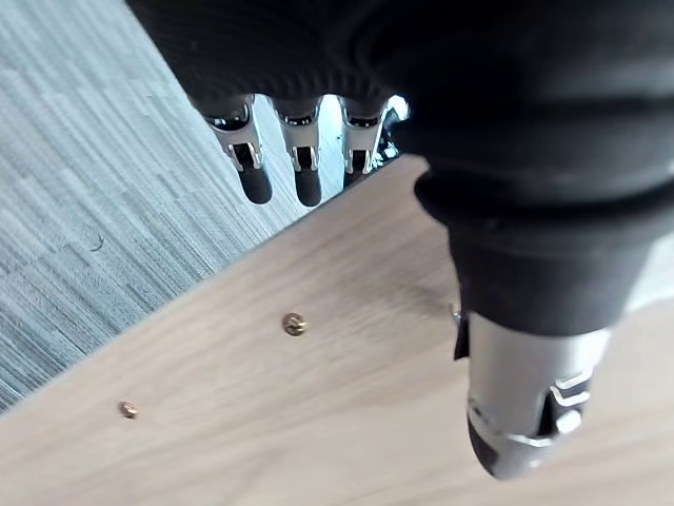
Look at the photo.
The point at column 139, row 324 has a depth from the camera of 0.139 meters.
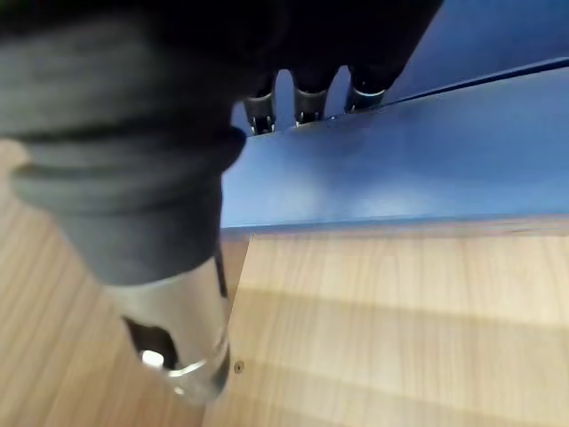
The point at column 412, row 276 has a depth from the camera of 0.309 meters.
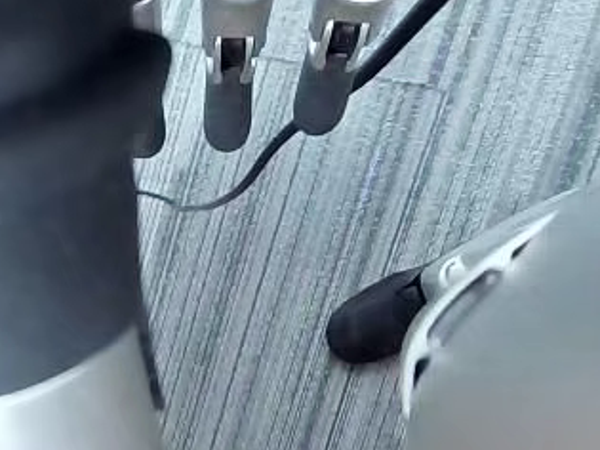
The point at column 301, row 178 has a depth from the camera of 0.653 meters.
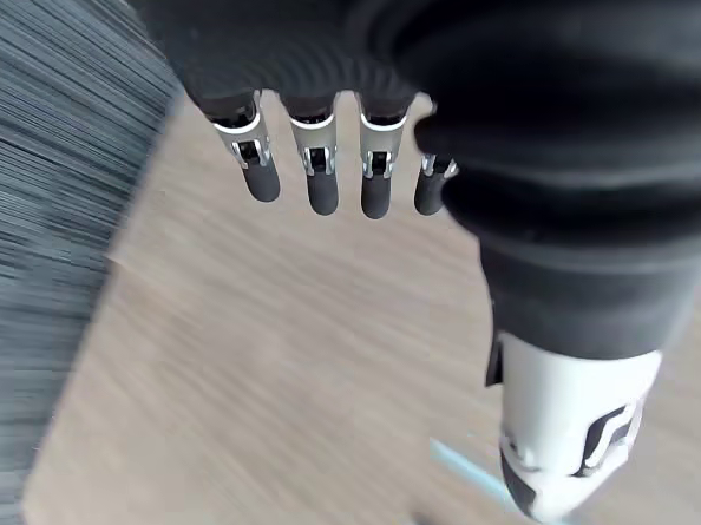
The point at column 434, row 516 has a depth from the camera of 0.263 meters.
